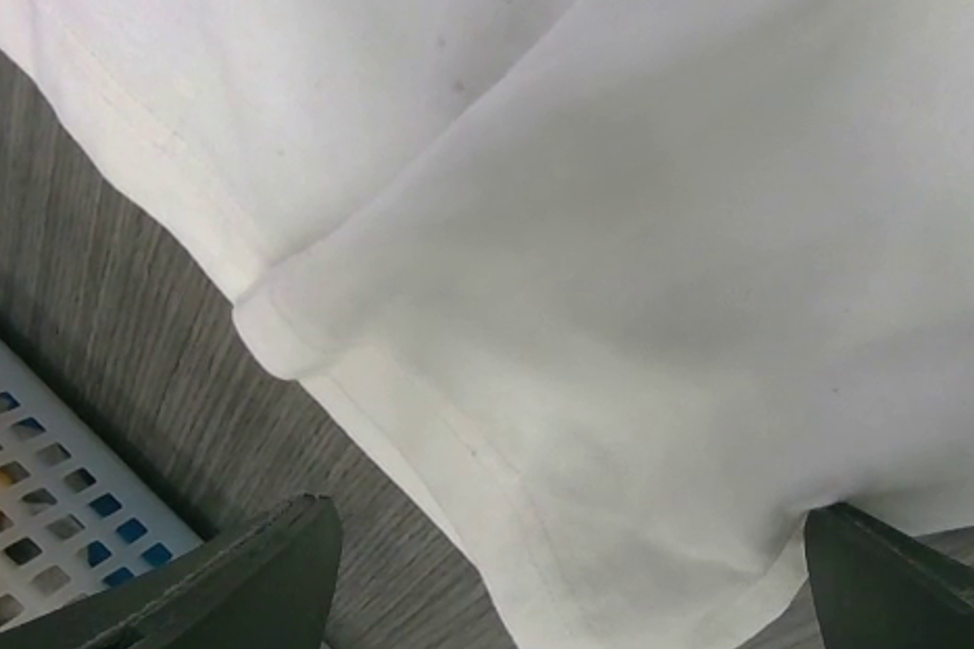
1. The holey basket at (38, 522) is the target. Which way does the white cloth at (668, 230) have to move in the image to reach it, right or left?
Left
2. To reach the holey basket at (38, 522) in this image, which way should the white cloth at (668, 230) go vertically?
Down
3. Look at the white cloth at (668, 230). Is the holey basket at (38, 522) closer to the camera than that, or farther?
Farther
